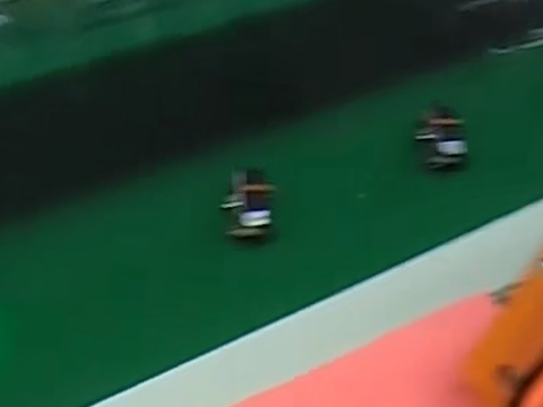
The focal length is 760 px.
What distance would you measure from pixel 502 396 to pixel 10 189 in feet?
1.648

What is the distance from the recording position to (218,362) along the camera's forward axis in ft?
1.275

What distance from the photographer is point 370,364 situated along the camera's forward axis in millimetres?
373

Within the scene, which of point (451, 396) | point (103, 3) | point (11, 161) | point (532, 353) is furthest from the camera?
point (11, 161)

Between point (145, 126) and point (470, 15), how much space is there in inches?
12.17

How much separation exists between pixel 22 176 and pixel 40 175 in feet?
0.054

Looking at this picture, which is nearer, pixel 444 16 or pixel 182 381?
pixel 182 381

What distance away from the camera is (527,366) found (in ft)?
0.980

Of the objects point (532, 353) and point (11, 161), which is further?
point (11, 161)

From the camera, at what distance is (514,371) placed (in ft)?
0.992

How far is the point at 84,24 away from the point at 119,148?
14.3 centimetres

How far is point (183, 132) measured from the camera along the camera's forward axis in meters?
0.742

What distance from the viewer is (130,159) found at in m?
0.729

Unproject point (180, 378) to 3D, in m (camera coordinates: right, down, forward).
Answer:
(-0.046, 0.088, 0.382)

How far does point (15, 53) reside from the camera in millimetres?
623

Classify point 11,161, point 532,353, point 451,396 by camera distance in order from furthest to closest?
point 11,161
point 451,396
point 532,353

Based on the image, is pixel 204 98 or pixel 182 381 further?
pixel 204 98

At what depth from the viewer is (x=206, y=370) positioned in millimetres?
385

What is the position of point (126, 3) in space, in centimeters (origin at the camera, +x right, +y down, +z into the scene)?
(-11.7, -16.1, 60.9)

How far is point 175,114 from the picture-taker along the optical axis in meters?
0.735

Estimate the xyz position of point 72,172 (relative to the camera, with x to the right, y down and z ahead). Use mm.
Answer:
(-187, -29, 709)

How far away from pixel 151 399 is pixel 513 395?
171 mm
